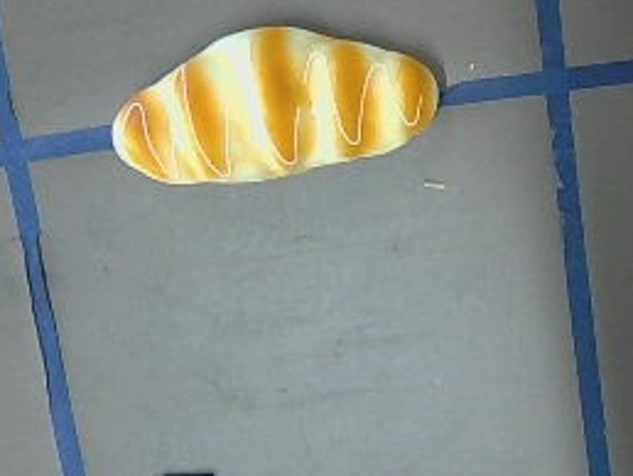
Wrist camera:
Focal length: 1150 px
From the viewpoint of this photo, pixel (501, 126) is 48.6 centimetres away.
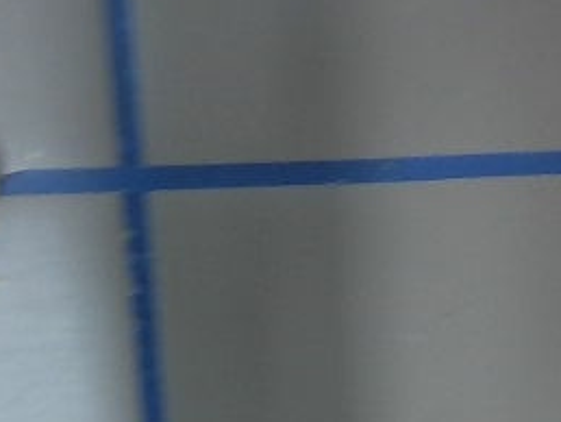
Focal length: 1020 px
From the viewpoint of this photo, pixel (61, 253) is 39.9 centimetres away.
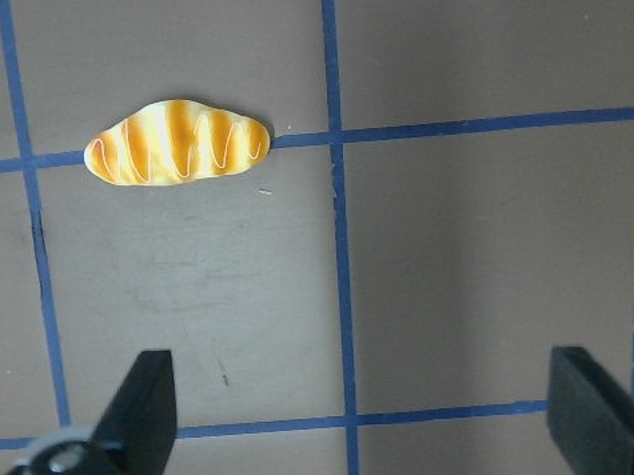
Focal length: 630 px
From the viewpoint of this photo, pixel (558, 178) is 48.4 centimetres away.
